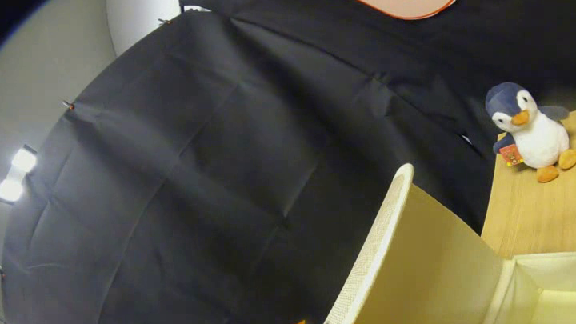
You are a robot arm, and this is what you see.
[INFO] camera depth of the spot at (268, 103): 0.80 meters
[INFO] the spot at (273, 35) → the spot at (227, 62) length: 0.19 meters
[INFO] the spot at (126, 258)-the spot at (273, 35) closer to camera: the spot at (126, 258)
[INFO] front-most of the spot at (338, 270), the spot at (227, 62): the spot at (338, 270)
